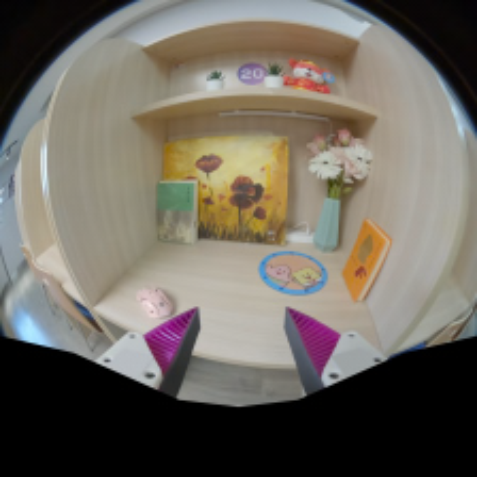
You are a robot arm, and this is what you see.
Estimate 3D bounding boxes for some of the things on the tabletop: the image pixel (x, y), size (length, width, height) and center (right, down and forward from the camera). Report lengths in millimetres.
1. pink computer mouse: [154, 301]; [94, 62, 43]; [-205, 157, 402] mm

